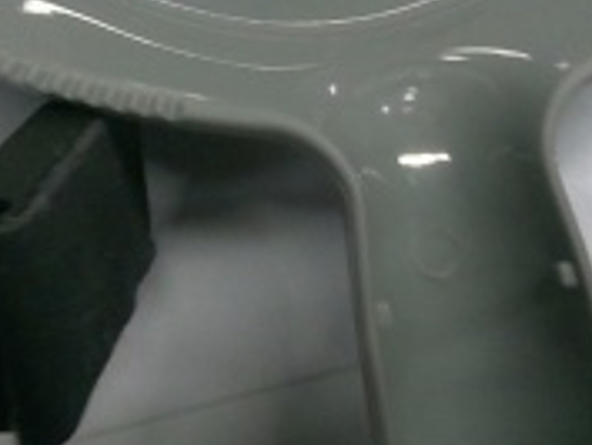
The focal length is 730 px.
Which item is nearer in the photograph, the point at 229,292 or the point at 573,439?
the point at 573,439

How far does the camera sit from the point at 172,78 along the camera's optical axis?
9.5 centimetres

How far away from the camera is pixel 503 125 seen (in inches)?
3.87

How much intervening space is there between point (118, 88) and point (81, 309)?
0.027 metres

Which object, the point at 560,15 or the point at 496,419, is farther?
the point at 560,15

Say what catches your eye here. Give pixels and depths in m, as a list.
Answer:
- dustpan handle (486, 363): 0.087 m

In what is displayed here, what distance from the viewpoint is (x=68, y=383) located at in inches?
3.14

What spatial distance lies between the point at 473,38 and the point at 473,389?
52mm

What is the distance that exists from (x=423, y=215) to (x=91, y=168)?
0.042m

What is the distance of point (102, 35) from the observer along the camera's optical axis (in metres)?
0.099

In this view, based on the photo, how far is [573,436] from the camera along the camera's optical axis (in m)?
0.081

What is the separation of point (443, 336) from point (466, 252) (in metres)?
0.012

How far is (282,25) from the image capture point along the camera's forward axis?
0.362 ft

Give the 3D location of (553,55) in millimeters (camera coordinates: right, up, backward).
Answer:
(37, 24, -101)

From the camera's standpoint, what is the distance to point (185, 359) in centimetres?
11.1

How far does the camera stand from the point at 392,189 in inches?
3.82

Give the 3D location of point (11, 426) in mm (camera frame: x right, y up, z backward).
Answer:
(-29, -21, -79)

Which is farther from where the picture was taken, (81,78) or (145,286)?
(145,286)
